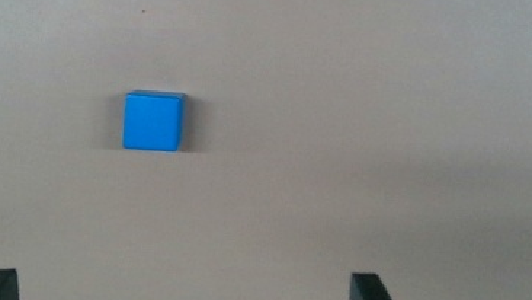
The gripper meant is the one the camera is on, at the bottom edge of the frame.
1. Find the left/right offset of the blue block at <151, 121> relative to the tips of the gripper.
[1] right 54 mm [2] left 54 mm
2
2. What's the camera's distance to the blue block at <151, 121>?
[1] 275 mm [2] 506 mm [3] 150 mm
2
